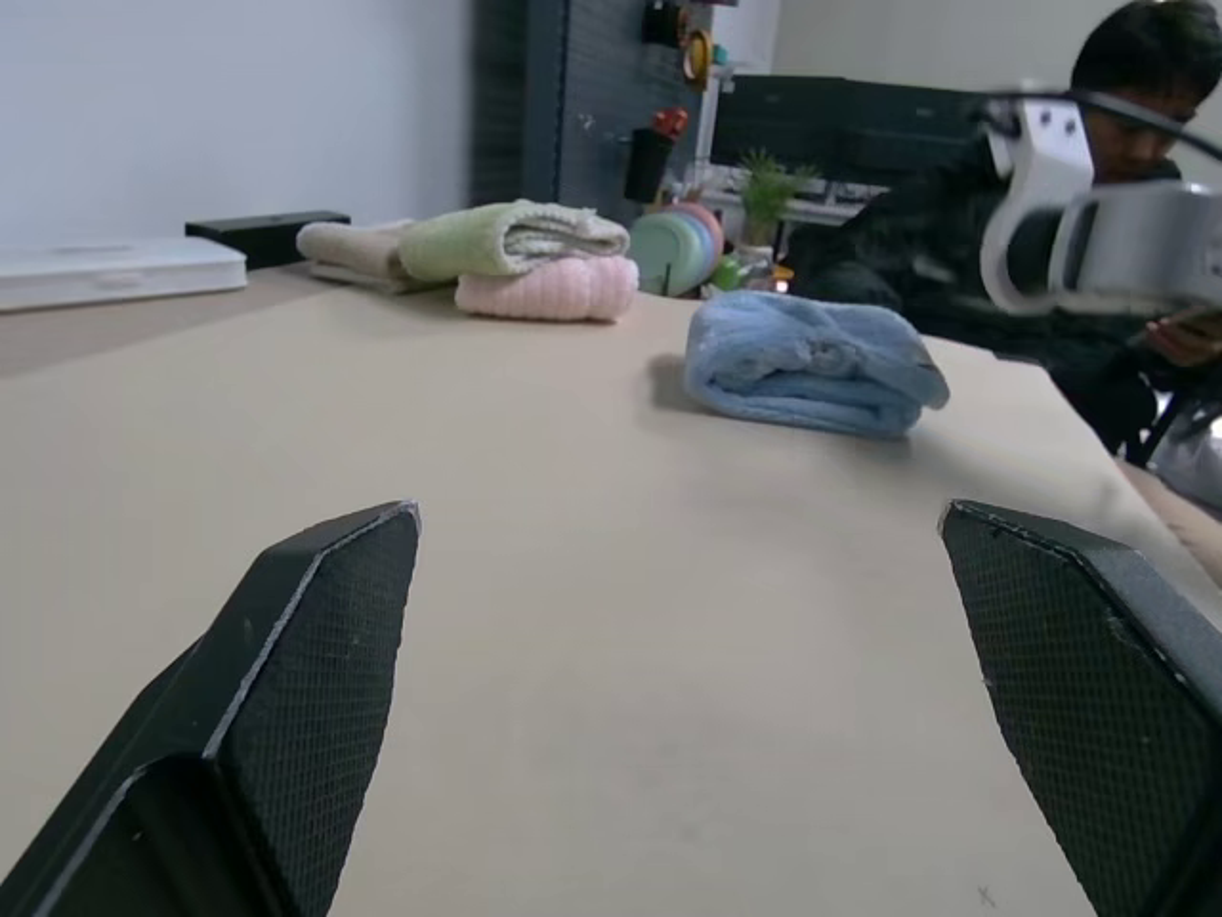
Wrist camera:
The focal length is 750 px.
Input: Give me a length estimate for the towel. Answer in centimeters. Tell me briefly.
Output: Roughly 15.1 cm.
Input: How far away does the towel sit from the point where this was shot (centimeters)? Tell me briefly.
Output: 43.5 cm.
